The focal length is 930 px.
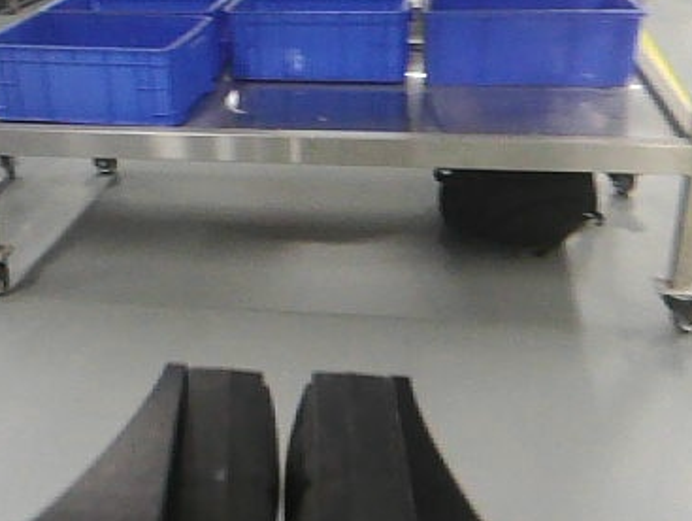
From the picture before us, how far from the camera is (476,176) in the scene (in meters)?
2.182

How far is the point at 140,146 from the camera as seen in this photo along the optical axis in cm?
180.4

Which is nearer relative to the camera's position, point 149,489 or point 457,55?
point 149,489

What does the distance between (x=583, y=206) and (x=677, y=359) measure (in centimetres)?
48.0

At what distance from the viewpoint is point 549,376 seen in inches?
68.45

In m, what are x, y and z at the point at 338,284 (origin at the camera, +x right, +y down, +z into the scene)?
(-0.016, 0.051, 2.030)

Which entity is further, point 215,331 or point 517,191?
point 517,191

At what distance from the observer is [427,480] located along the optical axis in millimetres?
97

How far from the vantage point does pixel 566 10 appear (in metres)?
2.155

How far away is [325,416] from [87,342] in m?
1.788

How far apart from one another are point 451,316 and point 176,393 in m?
1.830

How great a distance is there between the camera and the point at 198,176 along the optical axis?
101.01 inches

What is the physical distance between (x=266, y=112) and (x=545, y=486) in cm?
91.2

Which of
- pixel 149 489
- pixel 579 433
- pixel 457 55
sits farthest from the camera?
pixel 457 55

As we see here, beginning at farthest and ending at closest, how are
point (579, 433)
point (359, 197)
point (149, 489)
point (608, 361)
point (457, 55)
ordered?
point (359, 197), point (457, 55), point (608, 361), point (579, 433), point (149, 489)

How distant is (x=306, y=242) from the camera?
220.9 centimetres

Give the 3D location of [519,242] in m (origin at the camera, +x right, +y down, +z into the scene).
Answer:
(0.398, -0.042, 2.195)

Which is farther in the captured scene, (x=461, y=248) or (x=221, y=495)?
(x=461, y=248)

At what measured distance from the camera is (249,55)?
6.949 ft

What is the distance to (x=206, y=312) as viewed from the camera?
1915mm

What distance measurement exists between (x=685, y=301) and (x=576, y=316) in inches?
8.10

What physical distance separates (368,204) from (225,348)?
74.1 cm

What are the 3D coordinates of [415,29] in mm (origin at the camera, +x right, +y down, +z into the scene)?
(175, -582, 2349)
